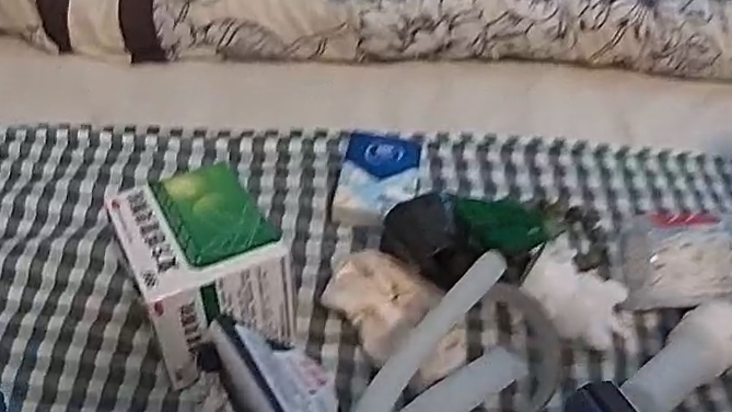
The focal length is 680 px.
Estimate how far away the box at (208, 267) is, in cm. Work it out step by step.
Real size ≈ 7.6 cm
Endpoints: (140, 294), (281, 239)
Size in the image = √((281 - 140)² + (294 - 239)²) = 151 px
Depth = focal length × real size / size in the image = 680 × 7.6 / 151 = 34.2 cm
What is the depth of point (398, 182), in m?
0.451
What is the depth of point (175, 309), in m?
0.324
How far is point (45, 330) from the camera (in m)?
0.394
